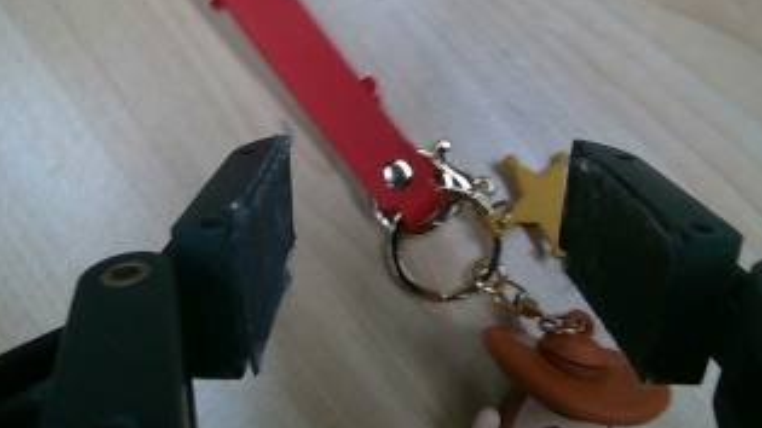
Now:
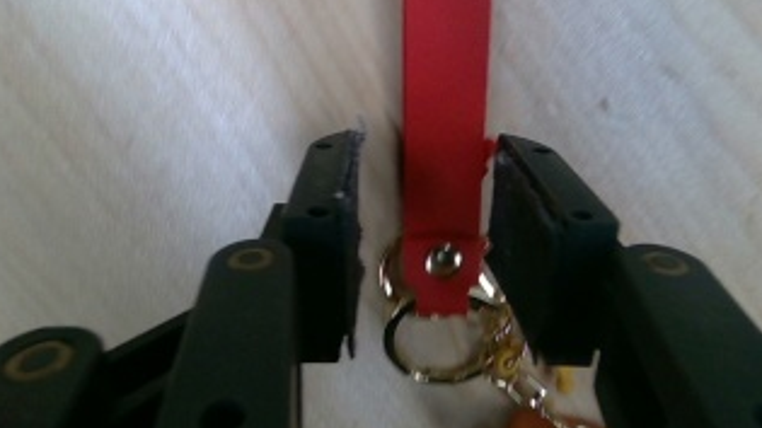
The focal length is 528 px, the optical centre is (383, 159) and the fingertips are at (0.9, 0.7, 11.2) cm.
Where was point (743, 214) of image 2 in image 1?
[640, 130]
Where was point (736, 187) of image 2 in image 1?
[626, 109]
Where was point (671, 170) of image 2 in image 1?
[571, 99]
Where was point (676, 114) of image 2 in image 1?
[561, 57]
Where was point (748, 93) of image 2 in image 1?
[609, 40]
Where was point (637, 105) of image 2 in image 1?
[531, 52]
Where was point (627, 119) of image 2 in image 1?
[527, 63]
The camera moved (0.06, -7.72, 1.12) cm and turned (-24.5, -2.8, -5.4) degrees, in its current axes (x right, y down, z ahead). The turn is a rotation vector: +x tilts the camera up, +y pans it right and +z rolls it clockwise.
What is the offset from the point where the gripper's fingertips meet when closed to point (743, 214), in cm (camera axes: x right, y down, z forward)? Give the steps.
Same point in image 1: (640, 130)
Lens distortion: small
With the camera's turn undone = (640, 130) rotated by (24.5, 2.8, 5.4) degrees = (719, -90)
Disparity in y = -90 - 214 = -304 px
Pixels from centre = -90 - 159 = -249 px
Depth = (focal length · move down - pixels from centre · move ahead) / disparity = (528 · (-7.72) - (-249) · 1.12) / (-304) = (-4076.16 - (-278.88)) / (-304) = -3797.28 / (-304) = 12.5 cm
Right of the camera = (x - centre x) · depth / focal length = (743 - 383) · 12.5 / 528 = 8.5 cm
Down from the camera = (y - centre y) · depth / focal length = (214 - 159) · 12.5 / 528 = 1.3 cm
From the fingertips = (right, down, depth) - fingertips = (8.5, 1.3, 12.5) - (0.9, 0.7, 11.2) = (7.6, 0.6, 1.3) cm
Between the fingers? no
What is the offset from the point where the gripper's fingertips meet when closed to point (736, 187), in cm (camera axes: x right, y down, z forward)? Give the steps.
Same point in image 1: (626, 109)
Lens distortion: small
With the camera's turn undone = (626, 109) rotated by (24.5, 2.8, 5.4) degrees = (711, -119)
Disparity in y = -119 - 187 = -306 px
Pixels from centre = -119 - 159 = -278 px
Depth = (focal length · move down - pixels from centre · move ahead) / disparity = (528 · (-7.72) - (-278) · 1.12) / (-306) = (-4076.16 - (-311.36)) / (-306) = -3764.8 / (-306) = 12.3 cm
Right of the camera = (x - centre x) · depth / focal length = (736 - 383) · 12.3 / 528 = 8.2 cm
Down from the camera = (y - centre y) · depth / focal length = (187 - 159) · 12.3 / 528 = 0.7 cm
From the fingertips = (right, down, depth) - fingertips = (8.2, 0.7, 12.3) - (0.9, 0.7, 11.2) = (7.3, 0.0, 1.1) cm
Between the fingers? no
